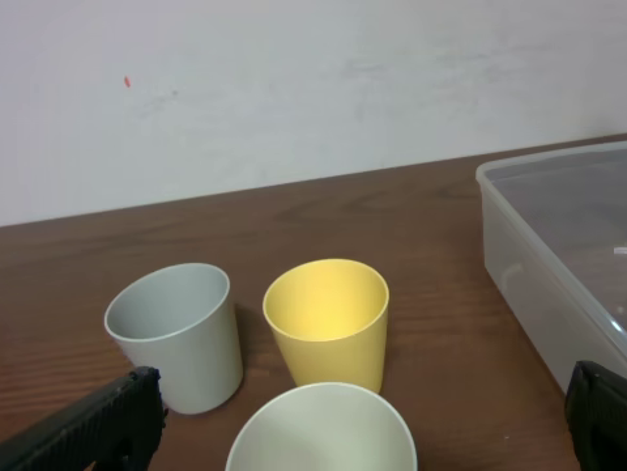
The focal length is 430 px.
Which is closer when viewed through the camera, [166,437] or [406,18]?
[166,437]

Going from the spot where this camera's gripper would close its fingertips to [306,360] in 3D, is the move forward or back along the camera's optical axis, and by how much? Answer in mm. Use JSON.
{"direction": "forward", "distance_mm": 148}

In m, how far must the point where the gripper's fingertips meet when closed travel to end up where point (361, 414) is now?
0.119

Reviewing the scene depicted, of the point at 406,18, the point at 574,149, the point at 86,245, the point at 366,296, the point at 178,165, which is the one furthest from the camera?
the point at 178,165

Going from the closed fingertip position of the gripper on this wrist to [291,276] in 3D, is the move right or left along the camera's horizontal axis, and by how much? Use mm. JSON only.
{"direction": "left", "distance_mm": 22}

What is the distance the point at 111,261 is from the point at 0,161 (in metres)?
0.223

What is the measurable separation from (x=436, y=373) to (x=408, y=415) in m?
0.040

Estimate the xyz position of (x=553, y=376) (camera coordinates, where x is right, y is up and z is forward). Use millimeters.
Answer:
(164, -96, 273)

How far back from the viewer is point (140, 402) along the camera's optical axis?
9.1 cm

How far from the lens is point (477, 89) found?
1.761 feet

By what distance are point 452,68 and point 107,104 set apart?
429 mm

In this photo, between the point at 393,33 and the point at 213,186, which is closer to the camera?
the point at 393,33

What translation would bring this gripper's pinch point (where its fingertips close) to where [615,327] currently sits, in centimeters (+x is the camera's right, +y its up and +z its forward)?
(13.6, -1.0, 9.4)

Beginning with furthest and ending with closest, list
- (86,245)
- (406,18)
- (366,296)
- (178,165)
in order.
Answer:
(178,165), (86,245), (406,18), (366,296)

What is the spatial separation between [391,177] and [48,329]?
1.382 ft

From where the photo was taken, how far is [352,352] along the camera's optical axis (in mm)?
241

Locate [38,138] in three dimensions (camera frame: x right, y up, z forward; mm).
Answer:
(-340, 121, 561)

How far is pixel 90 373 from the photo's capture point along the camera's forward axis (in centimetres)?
35.3

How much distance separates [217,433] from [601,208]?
0.365 metres

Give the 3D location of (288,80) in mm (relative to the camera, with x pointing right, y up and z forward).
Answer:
(-30, 191, 528)

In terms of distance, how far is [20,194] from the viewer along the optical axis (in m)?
0.599

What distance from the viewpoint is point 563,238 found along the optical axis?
0.371 metres

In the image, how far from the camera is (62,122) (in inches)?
21.68

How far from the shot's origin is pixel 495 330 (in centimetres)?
31.9

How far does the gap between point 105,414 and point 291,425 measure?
5.63 inches

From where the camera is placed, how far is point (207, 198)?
1.985 ft
